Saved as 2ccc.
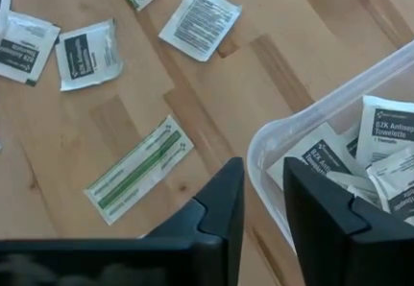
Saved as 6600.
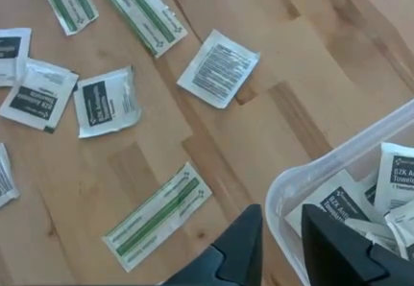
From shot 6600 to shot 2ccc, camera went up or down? down
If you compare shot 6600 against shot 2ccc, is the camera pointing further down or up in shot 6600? up
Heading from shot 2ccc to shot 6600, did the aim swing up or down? up
